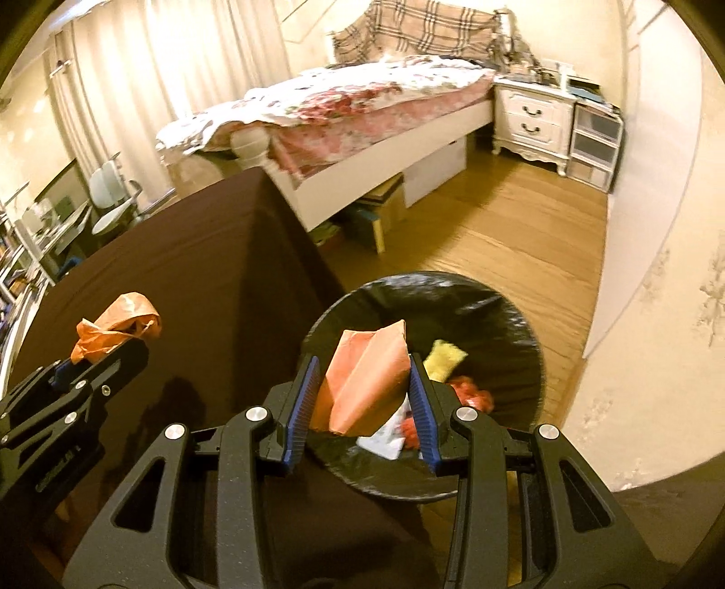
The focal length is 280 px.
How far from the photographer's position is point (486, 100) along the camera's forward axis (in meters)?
1.289

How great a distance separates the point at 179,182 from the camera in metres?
1.619

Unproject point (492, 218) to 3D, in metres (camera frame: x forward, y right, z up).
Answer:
(1.149, 0.589, 0.339)

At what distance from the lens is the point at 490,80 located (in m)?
1.192

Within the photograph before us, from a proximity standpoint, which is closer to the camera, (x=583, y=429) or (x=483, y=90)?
(x=583, y=429)

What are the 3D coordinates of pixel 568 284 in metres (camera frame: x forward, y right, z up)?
(0.835, 0.763, 0.030)

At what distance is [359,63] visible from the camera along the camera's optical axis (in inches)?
79.00

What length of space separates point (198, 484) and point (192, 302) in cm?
18.5

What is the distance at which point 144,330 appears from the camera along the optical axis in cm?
11.7

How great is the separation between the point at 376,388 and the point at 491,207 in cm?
134.1

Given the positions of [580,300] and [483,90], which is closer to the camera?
[580,300]

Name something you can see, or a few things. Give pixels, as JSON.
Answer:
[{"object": "curtains", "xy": [181, 68]}]

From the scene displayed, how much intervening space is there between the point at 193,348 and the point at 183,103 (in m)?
3.006

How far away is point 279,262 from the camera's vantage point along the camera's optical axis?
316 millimetres

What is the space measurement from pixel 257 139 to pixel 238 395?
0.602 metres

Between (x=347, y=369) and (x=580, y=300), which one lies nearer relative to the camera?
(x=347, y=369)

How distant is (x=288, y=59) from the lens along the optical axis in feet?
7.691

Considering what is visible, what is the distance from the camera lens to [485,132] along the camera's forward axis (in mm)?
1628
